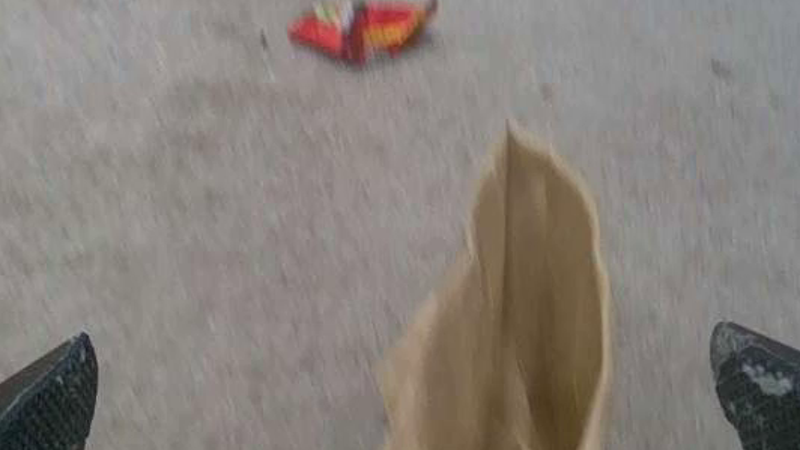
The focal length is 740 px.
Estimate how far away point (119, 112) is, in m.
0.351
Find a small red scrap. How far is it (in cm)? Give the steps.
Location: (358, 29)
Opposite edges: (289, 35), (423, 27)
Span in the image = √((423 − 289)² + (35 − 27)²) = 134 px
Actual span ≈ 7.1 cm
Distance from the camera = focal length × actual span ÷ span in the image = 740 × 7.1 ÷ 134 = 39.2 cm
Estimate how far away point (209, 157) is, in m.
0.335
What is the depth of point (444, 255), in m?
0.306
